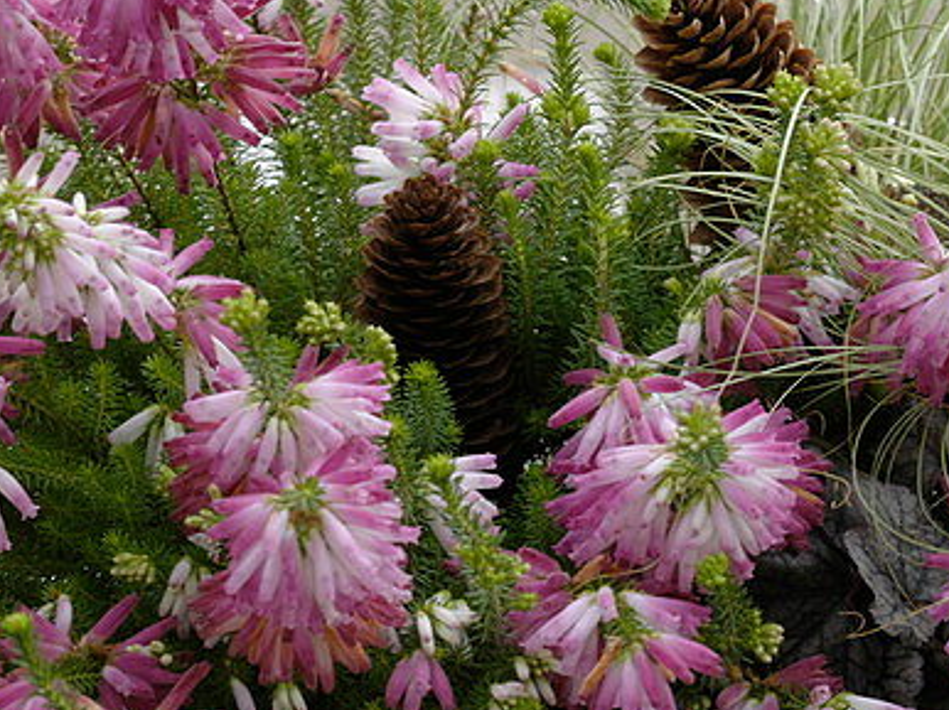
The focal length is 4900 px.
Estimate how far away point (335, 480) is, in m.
1.20
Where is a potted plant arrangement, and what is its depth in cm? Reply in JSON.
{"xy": [640, 563], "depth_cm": 124.9}
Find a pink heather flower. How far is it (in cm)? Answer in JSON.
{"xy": [694, 495], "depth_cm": 123.2}
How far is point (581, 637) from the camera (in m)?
1.24
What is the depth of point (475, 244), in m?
1.29
